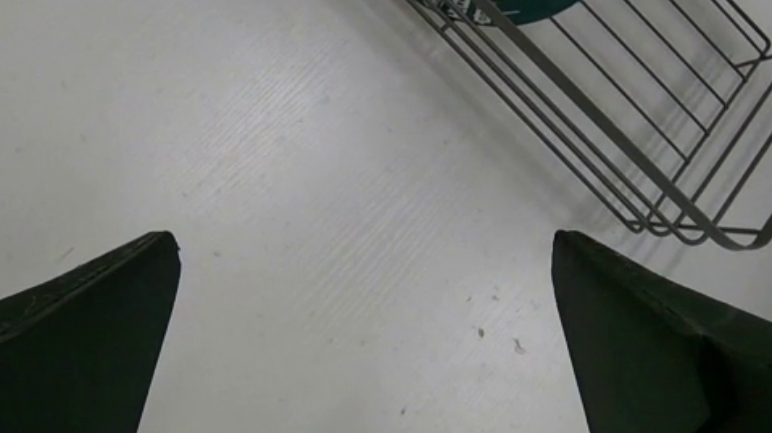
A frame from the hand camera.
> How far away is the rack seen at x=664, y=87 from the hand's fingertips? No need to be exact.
The fingertips are 40 centimeters from the rack seen at x=664, y=87.
